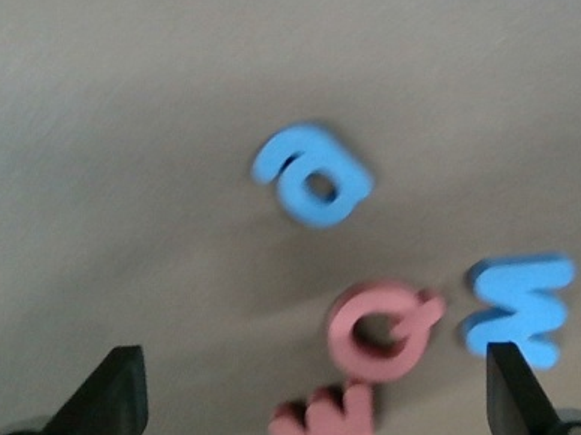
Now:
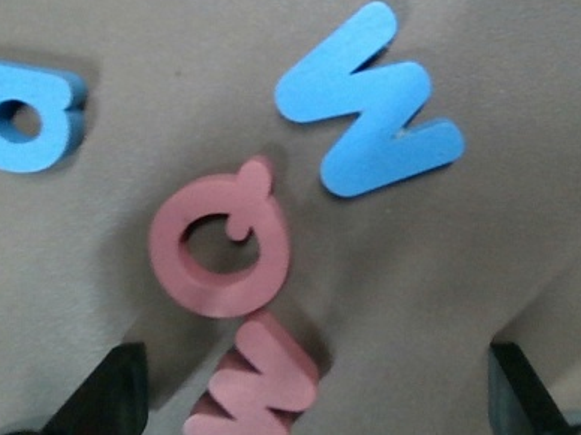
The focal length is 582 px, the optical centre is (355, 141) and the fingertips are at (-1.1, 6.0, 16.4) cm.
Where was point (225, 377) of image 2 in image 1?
[321, 408]
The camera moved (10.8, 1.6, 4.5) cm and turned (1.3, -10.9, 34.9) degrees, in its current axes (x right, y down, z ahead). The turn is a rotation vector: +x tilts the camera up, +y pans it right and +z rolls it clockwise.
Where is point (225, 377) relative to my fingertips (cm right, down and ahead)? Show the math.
Match in image 1: (321, 408)
Lens distortion: small
Corrected for the turn = (321, 408) rotated by (-1.3, 10.9, -34.9) degrees = (597, 369)
Shift in x = 597 − 225 = 372 px
Pixels from centre = 597 − 355 = 242 px
Depth = (focal length × move right − pixels from centre × move ahead) ÷ shift = (582 × 10.8 − 242 × 4.5) ÷ 372 = (6285.6 − 1089) ÷ 372 = 5196.6 ÷ 372 = 14.0 cm
Right of the camera = (x − centre x) × depth ÷ focal length = (225 − 355) × 14.0 ÷ 582 = -3.1 cm
Down from the camera = (y − centre y) × depth ÷ focal length = (377 − 141) × 14.0 ÷ 582 = 5.7 cm
Offset = (right, down, depth) − fingertips = (-3.1, 5.7, 14.0) − (-1.1, 6.0, 16.4) = (-2.0, -0.3, -2.4) cm
Between the fingers? maybe
